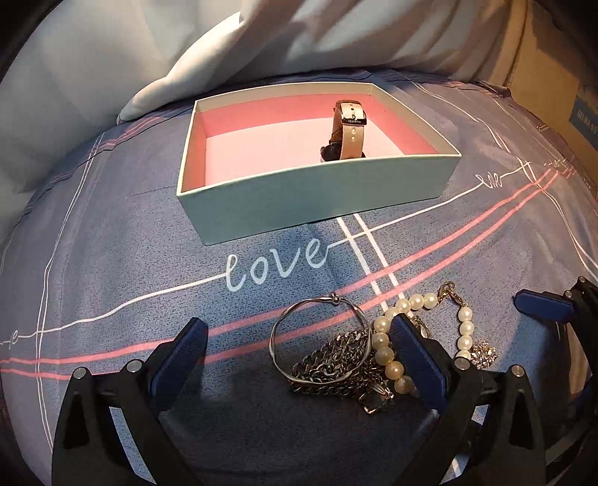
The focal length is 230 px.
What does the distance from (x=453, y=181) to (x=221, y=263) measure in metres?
0.214

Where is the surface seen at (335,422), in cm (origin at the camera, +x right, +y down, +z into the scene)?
(1.8, 8.2, 8.7)

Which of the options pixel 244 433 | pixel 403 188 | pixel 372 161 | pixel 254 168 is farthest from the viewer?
pixel 254 168

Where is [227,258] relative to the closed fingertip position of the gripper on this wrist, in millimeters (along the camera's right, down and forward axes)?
(-44, -31, 6)

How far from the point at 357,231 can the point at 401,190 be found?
46 mm

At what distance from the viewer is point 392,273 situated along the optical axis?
0.135m

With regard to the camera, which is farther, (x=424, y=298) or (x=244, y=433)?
(x=424, y=298)

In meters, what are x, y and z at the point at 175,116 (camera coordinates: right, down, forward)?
(-0.182, -0.201, 0.261)

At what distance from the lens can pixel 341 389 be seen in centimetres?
9.6

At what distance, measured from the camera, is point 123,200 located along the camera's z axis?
174 mm

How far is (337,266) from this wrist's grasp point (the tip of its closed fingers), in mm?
36

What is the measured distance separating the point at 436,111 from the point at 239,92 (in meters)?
0.277

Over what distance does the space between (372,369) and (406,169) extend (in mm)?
122

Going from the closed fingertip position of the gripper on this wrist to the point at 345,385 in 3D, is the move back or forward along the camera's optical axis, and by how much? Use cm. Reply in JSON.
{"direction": "back", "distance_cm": 3.4}

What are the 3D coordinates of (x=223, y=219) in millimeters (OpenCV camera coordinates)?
(-44, -19, 128)

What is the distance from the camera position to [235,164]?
18.9 cm

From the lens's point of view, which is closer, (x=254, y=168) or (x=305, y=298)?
(x=305, y=298)

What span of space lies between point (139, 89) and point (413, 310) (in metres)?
0.483

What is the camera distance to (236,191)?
113 mm

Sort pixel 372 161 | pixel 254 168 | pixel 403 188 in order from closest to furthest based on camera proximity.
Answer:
pixel 372 161 → pixel 403 188 → pixel 254 168

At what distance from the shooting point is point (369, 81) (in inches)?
11.77

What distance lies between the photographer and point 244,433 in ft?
0.272

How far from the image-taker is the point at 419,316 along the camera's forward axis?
11.9 cm

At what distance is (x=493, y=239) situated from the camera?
139mm

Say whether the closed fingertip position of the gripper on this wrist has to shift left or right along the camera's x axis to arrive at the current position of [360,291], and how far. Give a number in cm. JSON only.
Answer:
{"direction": "right", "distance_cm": 3.6}

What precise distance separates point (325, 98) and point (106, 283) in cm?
27.4

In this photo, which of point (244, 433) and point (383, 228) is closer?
point (244, 433)
